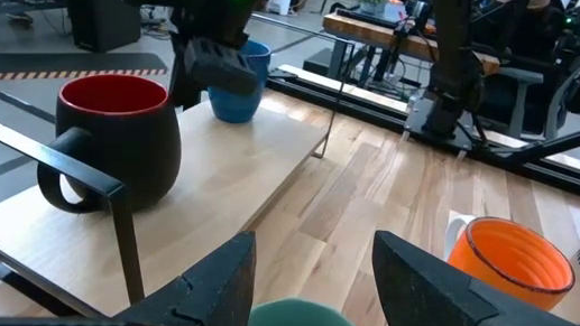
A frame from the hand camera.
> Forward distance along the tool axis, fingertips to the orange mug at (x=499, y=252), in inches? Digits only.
8.0
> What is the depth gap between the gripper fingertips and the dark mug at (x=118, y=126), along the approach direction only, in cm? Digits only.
17.3
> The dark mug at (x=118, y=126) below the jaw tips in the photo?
no
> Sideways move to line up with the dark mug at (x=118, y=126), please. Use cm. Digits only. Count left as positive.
+13.7
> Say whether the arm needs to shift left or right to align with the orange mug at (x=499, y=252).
right
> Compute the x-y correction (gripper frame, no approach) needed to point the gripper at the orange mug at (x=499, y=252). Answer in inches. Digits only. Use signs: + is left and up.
[-7.5, -4.8]
